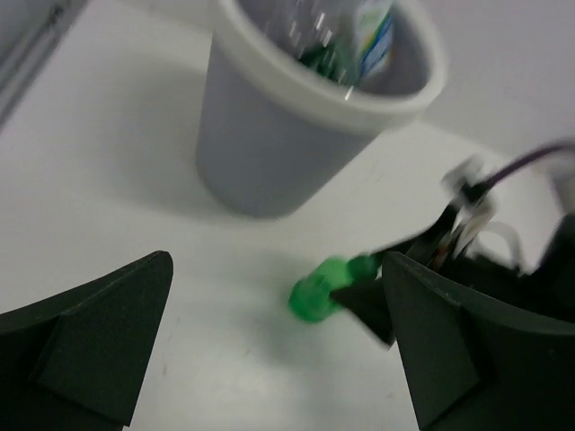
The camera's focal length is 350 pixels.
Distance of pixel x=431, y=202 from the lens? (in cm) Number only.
68.1
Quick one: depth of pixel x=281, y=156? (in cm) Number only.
37.1
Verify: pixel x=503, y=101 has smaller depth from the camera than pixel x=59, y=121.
no
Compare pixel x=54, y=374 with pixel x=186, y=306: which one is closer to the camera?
pixel x=54, y=374
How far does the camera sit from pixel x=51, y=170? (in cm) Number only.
43.5
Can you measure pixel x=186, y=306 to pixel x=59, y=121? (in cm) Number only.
30.4
